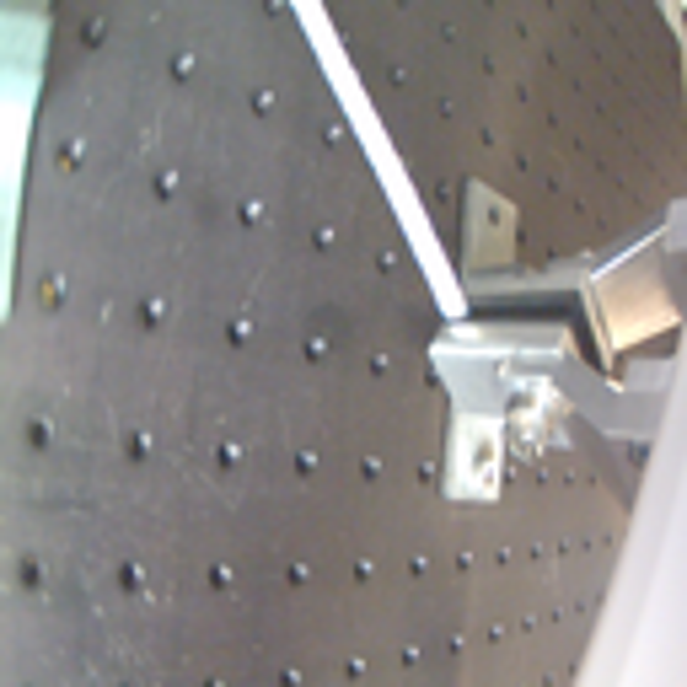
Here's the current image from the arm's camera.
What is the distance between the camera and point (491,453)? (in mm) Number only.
207
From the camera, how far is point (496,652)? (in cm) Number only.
21.4
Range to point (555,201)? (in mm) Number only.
244
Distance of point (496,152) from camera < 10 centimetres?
No
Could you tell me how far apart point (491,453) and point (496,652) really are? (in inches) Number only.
2.6
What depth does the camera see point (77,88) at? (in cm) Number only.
12.2
